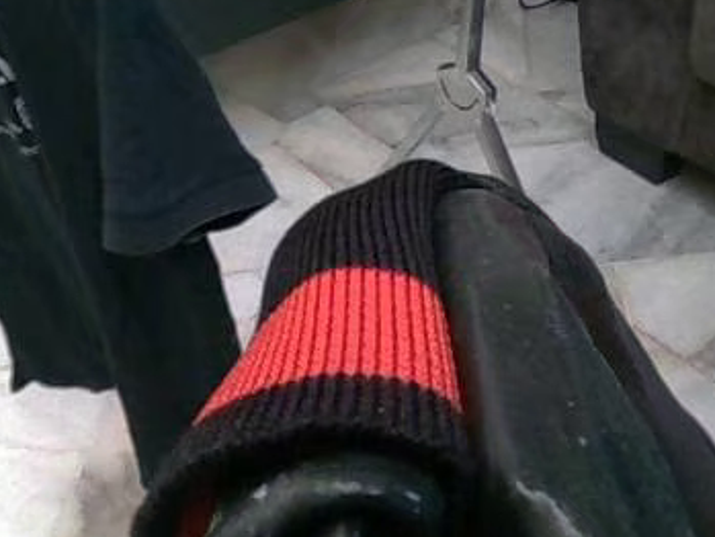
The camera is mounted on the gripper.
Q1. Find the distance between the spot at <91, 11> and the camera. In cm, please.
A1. Around 42.1 cm

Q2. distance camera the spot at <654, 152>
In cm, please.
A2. Around 122.0 cm

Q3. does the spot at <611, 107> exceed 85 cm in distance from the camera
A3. Yes

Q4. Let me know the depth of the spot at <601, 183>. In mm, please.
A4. Around 1280 mm

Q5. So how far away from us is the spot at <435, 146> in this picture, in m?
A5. Around 1.389 m

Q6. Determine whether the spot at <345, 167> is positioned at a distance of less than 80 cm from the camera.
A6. No

